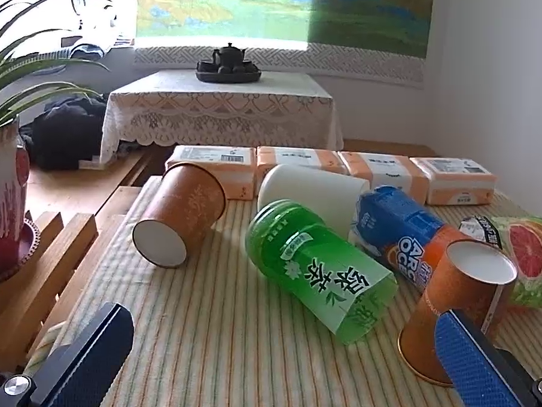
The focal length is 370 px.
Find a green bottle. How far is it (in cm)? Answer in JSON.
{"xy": [318, 269], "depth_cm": 25.3}
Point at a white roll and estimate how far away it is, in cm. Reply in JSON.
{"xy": [310, 185], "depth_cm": 35.3}
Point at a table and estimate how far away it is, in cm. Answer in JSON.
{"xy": [222, 389], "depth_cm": 21.1}
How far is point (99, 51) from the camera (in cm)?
155.4
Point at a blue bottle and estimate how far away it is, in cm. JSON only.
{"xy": [402, 222], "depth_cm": 31.7}
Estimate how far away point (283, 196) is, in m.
0.352
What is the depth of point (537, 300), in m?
0.259
